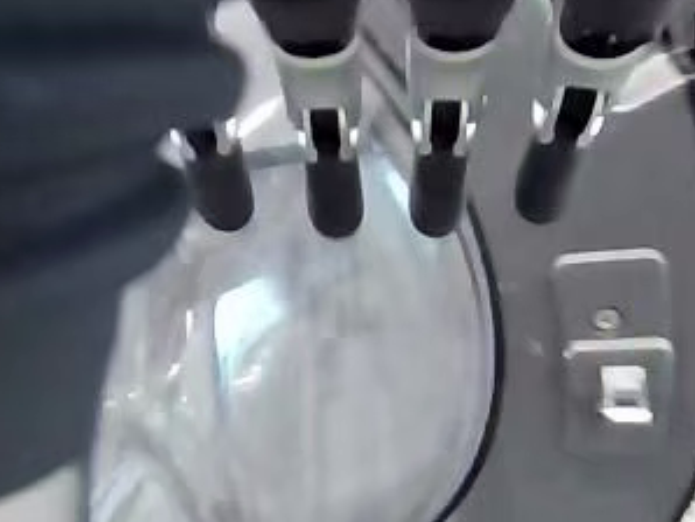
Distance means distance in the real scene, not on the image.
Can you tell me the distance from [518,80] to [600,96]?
0.06 metres

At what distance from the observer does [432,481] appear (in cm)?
22.0

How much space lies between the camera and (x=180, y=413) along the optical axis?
0.695ft

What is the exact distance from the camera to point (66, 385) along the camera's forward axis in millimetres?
75

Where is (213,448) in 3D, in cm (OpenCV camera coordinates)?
(-3.9, 5.5, 21.4)

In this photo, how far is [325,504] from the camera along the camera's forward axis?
0.716ft

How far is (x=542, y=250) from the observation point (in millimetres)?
200

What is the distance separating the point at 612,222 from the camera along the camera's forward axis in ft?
0.65

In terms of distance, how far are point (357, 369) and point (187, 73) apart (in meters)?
0.15

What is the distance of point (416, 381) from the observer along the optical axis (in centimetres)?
21.2

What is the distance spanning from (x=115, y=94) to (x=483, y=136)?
0.454ft

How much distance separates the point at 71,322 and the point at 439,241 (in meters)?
0.14

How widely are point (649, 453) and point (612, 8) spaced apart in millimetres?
161

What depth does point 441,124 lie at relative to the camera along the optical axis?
0.486ft

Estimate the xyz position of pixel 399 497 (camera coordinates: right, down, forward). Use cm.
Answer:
(1.6, 7.4, 22.1)

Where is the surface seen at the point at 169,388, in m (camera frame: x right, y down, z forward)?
(-0.050, 0.037, 0.211)

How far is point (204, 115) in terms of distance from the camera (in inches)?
2.92
